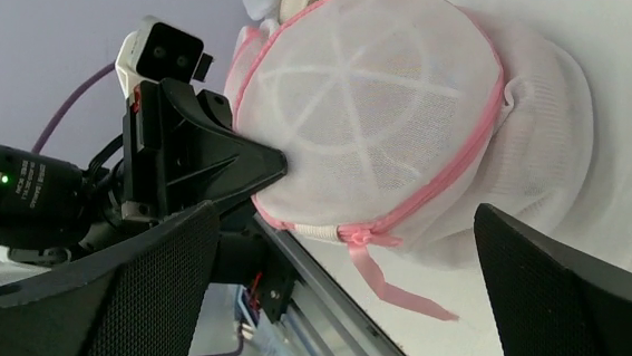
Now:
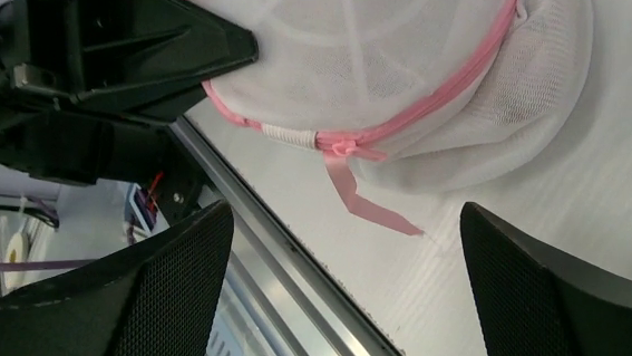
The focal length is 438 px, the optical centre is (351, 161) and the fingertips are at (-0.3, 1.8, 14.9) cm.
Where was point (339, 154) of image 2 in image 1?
[358, 243]
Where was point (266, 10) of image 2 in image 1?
[293, 132]
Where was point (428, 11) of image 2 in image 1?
[420, 114]
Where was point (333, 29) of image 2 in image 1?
[344, 140]
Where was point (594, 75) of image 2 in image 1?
[603, 145]
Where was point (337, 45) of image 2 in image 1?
[348, 152]
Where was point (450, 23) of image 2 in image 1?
[444, 122]
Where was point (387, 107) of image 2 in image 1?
[392, 198]
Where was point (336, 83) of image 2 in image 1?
[349, 183]
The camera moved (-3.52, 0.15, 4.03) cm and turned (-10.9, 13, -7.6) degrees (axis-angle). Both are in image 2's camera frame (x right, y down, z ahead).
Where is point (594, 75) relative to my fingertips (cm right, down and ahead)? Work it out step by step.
Same point in image 1: (603, 145)
Lens distortion: small
With the camera's turn undone = (603, 145) rotated by (10.9, -13, 7.6) degrees = (493, 91)
Shift in x = 493 − 594 = -101 px
Pixels from centre = 493 − 351 = 142 px
Depth = (focal length × move right − pixels from centre × move ahead) / shift = (438 × (-3.52) − 142 × 4.03) / (-101) = (-1541.76 − 572.26) / (-101) = -2114.02 / (-101) = 20.9 cm
Right of the camera = (x − centre x) × depth / focal length = (594 − 351) × 20.9 / 438 = 11.6 cm
Down from the camera = (y − centre y) × depth / focal length = (75 − 161) × 20.9 / 438 = -4.1 cm
Offset = (right, down, depth) − fingertips = (11.6, -4.1, 20.9) − (-0.3, 1.8, 14.9) = (11.9, -5.9, 6.0) cm
Between the fingers? no
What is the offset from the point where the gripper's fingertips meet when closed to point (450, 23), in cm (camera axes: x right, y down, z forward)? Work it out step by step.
Same point in image 1: (444, 122)
Lens distortion: small
With the camera's turn undone = (444, 122) rotated by (10.9, -13, 7.6) degrees = (355, 44)
Shift in x = 355 − 450 = -95 px
Pixels from centre = 355 − 351 = 4 px
Depth = (focal length × move right − pixels from centre × move ahead) / shift = (438 × (-3.52) − 4 × 4.03) / (-95) = (-1541.76 − 16.12) / (-95) = -1557.88 / (-95) = 16.4 cm
Right of the camera = (x − centre x) × depth / focal length = (450 − 351) × 16.4 / 438 = 3.7 cm
Down from the camera = (y − centre y) × depth / focal length = (23 − 161) × 16.4 / 438 = -5.2 cm
Offset = (right, down, depth) − fingertips = (3.7, -5.2, 16.4) − (-0.3, 1.8, 14.9) = (4.0, -7.0, 1.5) cm
Between the fingers? no
